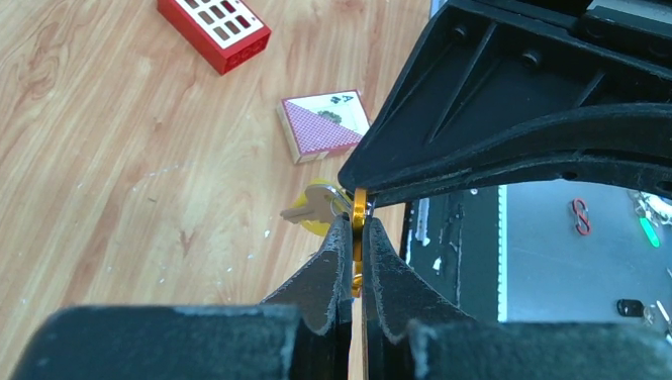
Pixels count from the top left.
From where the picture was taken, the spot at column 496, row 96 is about 5.8 inches away.
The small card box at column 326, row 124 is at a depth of 17.8 inches.
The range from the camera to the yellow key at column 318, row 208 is 6.7 inches.
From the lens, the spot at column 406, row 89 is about 6.4 inches away.
